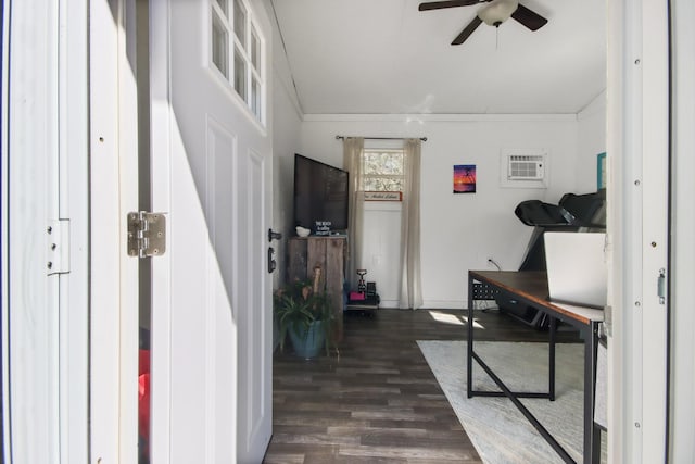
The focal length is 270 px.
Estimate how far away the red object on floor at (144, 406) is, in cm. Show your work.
Opposite edges: (144, 349), (144, 463)
True size ≈ 30.0 cm
Size in pixels = 463 - 349 = 114 px
Distance = focal length × true size / size in pixels = 270 × 30.0 / 114 = 71.1 cm
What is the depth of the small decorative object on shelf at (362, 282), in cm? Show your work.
Opposite edges: (364, 268), (364, 296)
True size ≈ 36.5 cm
Size in pixels = 296 - 268 = 28 px
Distance = focal length × true size / size in pixels = 270 × 36.5 / 28 = 352.0 cm
